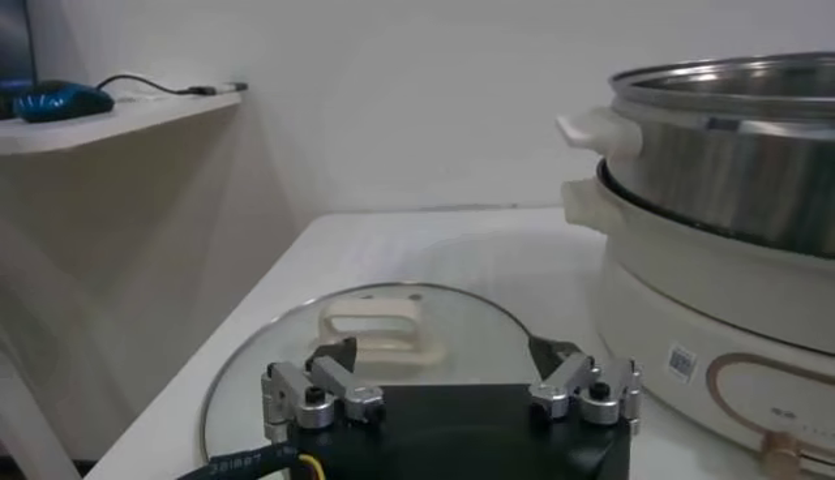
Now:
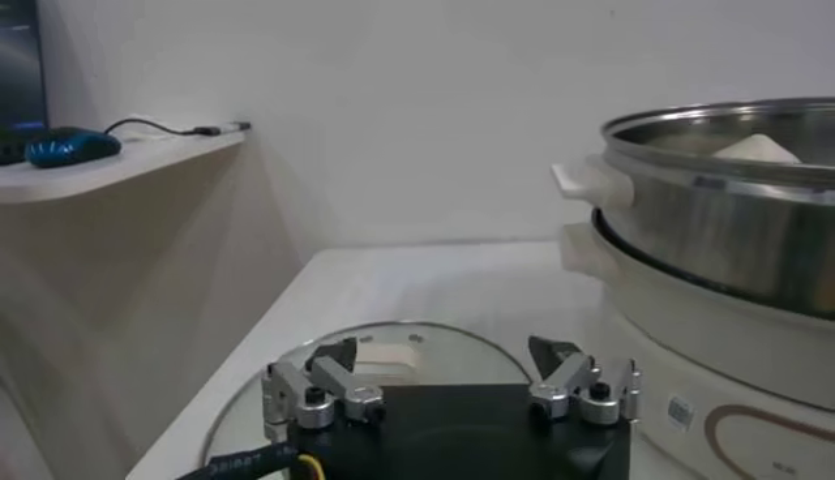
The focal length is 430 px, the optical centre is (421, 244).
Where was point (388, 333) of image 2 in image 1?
[389, 292]
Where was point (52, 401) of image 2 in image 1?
[54, 366]
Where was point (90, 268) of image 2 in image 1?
[86, 233]
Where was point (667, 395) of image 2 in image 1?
[669, 347]
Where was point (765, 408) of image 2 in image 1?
[768, 355]
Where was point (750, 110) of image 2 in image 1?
[762, 65]
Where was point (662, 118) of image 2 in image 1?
[671, 73]
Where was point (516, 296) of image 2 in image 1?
[516, 260]
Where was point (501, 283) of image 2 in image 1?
[502, 247]
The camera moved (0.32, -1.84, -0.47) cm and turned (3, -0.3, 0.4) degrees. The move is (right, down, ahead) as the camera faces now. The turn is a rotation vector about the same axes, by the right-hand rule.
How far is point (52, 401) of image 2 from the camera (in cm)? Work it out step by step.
In image 1: (54, 366)
Lens distortion: small
With the camera's turn undone = (54, 366) rotated by (-3, 0.3, -0.4) degrees = (53, 393)
Parallax in y = 393 - 401 = -8 px, too small to triangulate
Depth ≈ 94.1 cm
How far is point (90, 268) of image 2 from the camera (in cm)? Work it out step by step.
In image 1: (86, 233)
Lens distortion: small
With the camera's turn undone = (86, 233) rotated by (-3, 0.3, -0.4) degrees = (90, 258)
Parallax in y = 258 - 268 = -10 px
Pixels from centre = 258 - 244 = 14 px
Depth = (focal length · move down - pixels from centre · move ahead) / parallax = (430 · (-1.84) - 14 · (-0.47)) / (-10) = (-791.2 - (-6.58)) / (-10) = -784.62 / (-10) = 78.5 cm
